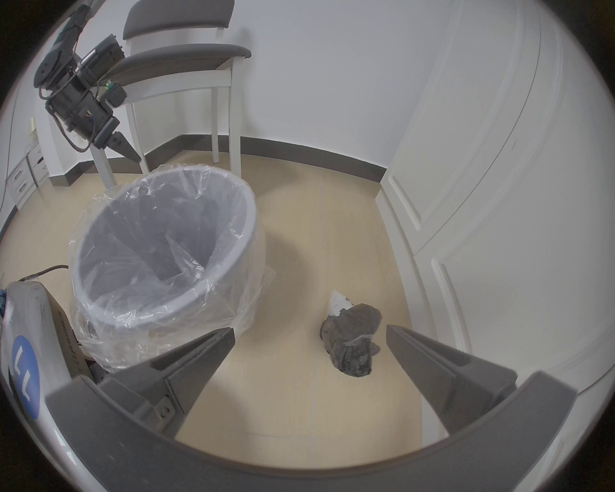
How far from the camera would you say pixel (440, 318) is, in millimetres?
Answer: Roughly 271 millimetres
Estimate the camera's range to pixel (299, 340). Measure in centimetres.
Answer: Roughly 31.3 centimetres
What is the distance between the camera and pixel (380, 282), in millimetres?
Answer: Roughly 445 millimetres
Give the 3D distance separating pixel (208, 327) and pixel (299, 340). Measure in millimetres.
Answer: Roughly 238 millimetres
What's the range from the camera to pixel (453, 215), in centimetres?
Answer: Roughly 28.6 centimetres
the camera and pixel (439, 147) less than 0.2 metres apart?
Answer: No
